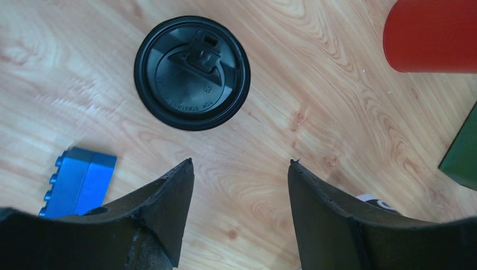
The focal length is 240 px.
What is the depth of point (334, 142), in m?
0.341
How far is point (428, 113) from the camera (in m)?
0.403
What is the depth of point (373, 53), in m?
0.327
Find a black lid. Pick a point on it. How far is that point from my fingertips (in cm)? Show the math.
Where the fingertips would meet: pixel (240, 165), depth ≈ 14.9 cm
Black lid: pixel (191, 64), depth ≈ 20.0 cm
Ahead = object depth - fingertip depth = 20.0 - 14.9 = 5.1 cm
Right of the fingertips ≈ -4.1 cm
Down from the fingertips ≈ -7.7 cm
Total distance = √(ahead² + right² + down²) = √(5.1² + (-4.1)² + (-7.7)²) = 10.1 cm
